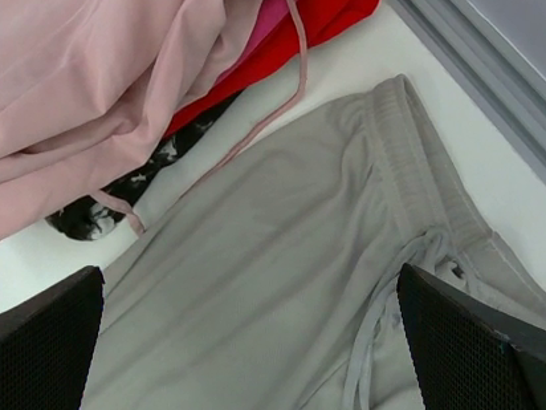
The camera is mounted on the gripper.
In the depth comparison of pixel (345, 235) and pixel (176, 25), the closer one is pixel (176, 25).
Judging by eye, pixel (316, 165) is 406 mm from the camera.
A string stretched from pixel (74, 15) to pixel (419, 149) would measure 251 mm.
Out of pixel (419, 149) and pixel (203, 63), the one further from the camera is pixel (419, 149).
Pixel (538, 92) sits 431 mm from the camera.
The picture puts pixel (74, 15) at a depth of 329 mm.
